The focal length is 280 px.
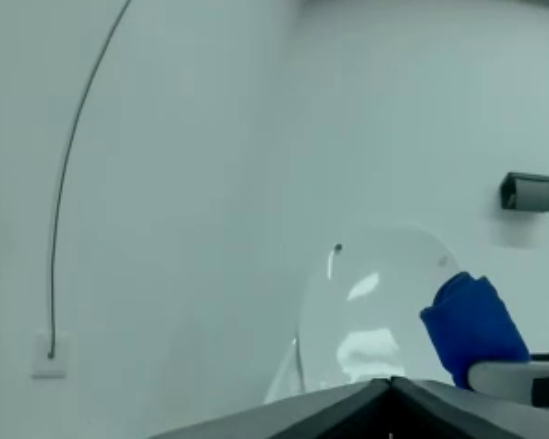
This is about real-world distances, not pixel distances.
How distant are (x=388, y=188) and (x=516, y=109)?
26.82 inches

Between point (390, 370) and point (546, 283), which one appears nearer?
point (390, 370)

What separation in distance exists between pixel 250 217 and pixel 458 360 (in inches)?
40.32

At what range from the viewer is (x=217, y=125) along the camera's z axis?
1.05 metres

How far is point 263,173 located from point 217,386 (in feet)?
2.79

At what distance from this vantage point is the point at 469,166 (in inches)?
32.92

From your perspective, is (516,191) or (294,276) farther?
(294,276)

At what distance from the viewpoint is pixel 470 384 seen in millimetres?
142

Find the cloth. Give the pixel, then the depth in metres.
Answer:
(474, 322), 0.151 metres

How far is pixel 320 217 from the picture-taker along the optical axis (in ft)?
3.34

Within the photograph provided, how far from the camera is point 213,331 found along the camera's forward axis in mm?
1051

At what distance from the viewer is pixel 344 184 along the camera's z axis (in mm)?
1021

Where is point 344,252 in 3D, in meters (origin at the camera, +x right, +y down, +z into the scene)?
(0.153, 0.074, 0.606)

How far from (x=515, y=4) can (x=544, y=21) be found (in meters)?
0.22

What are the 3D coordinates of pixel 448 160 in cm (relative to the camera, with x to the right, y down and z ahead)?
(62.5, -23.5, 87.7)

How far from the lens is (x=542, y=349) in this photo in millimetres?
536

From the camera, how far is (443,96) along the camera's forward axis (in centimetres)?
97.5

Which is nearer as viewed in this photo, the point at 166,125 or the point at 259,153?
the point at 166,125
